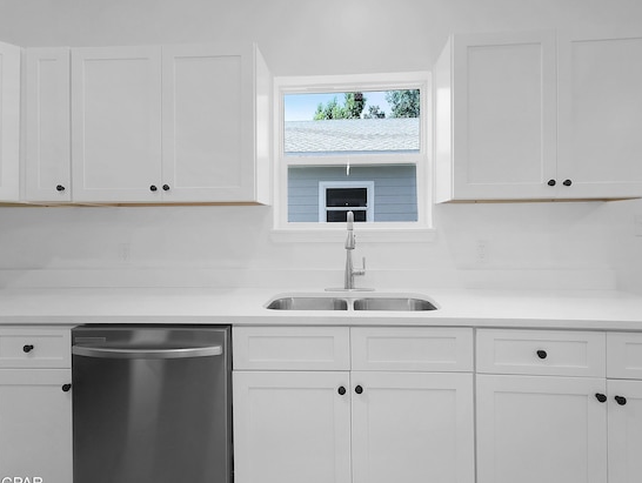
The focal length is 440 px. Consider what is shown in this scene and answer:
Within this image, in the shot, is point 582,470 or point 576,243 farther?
point 576,243

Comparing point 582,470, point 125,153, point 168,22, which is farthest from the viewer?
point 168,22

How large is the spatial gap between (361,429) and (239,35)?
2.05 metres

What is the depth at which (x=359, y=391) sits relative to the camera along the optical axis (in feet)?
5.39

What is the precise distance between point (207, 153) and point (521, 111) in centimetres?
140

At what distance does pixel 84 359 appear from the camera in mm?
1665

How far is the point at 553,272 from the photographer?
87.3 inches

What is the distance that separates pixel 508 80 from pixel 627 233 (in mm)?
1045

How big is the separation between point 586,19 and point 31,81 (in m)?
2.74

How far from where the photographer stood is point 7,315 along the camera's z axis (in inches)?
67.3

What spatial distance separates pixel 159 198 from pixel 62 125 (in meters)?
0.57

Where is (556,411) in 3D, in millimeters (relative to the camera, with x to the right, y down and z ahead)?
(853, 615, 1598)

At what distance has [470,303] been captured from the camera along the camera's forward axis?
73.9 inches

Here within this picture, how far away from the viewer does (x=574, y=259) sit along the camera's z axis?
7.32 ft

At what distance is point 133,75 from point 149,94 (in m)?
0.12

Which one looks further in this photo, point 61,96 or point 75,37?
point 75,37

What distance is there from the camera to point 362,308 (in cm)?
222

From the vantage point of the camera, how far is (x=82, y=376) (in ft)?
5.47

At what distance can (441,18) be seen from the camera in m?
2.27

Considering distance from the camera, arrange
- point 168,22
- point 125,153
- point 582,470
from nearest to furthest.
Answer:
point 582,470 < point 125,153 < point 168,22

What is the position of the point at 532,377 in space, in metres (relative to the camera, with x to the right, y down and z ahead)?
(0.77, 0.50, 1.61)

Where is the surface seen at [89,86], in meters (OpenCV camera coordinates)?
(-1.07, -0.72, 2.01)
